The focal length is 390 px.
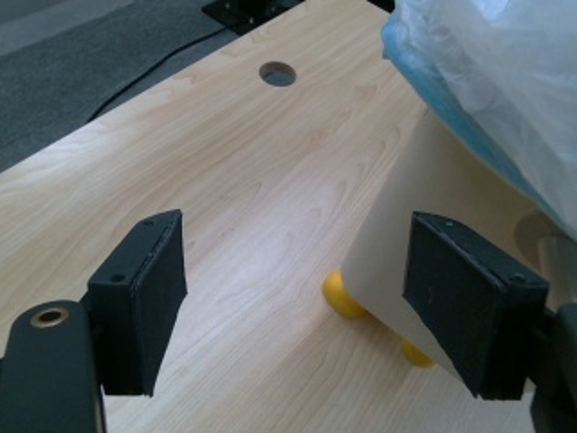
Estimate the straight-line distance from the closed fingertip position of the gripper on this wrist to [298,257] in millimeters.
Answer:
261

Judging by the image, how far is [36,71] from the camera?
131.3cm

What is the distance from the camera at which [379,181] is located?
441 mm

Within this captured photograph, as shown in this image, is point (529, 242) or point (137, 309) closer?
point (137, 309)

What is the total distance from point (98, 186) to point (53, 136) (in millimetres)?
1010

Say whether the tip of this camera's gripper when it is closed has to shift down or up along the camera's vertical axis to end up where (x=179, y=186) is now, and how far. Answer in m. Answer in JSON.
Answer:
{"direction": "up", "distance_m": 0.038}

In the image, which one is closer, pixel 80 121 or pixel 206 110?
pixel 206 110

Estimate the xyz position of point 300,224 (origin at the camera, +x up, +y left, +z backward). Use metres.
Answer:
(-0.008, -0.011, -0.393)

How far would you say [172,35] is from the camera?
60.21 inches

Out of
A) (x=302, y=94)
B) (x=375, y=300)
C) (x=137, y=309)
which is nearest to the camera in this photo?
(x=137, y=309)

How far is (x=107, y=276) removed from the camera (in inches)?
2.73

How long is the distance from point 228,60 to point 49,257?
1.069 feet

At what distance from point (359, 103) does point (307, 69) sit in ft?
0.280

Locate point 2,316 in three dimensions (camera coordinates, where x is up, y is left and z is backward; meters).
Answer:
(-0.081, 0.230, -0.297)

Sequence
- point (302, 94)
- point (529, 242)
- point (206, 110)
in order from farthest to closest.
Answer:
point (302, 94)
point (206, 110)
point (529, 242)

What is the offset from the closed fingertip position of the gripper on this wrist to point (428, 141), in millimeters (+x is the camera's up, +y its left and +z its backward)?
(39, -58, -57)

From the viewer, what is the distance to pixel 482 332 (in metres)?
0.074

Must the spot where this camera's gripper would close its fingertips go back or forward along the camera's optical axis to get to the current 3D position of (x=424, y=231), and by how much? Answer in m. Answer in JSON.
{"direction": "back", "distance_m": 0.019}

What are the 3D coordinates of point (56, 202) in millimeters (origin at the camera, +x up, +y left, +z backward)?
(13, 222, -358)

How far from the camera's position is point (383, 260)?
23.4 cm

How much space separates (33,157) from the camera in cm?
38.0

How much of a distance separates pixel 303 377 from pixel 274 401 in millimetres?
30

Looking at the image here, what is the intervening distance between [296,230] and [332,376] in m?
0.138

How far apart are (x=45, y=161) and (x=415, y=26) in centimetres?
38.0

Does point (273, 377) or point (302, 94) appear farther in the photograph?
point (302, 94)

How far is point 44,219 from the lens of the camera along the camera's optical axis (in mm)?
347

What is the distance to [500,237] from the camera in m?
0.160
